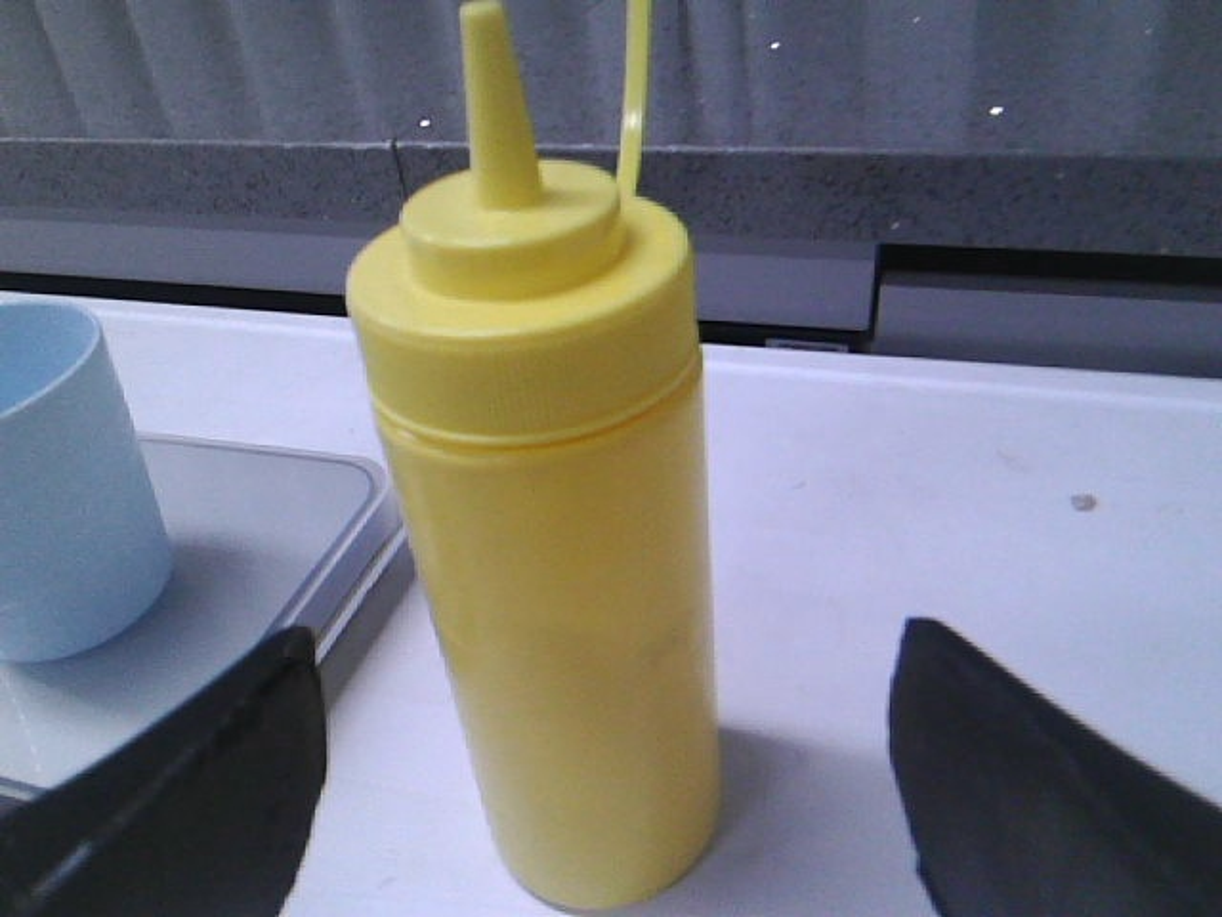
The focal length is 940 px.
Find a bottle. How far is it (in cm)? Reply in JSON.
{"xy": [524, 306], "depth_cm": 14.9}
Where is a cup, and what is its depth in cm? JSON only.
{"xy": [83, 533], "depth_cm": 25.1}
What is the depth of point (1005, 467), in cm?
36.0
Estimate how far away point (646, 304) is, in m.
0.150
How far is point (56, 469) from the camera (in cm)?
23.8
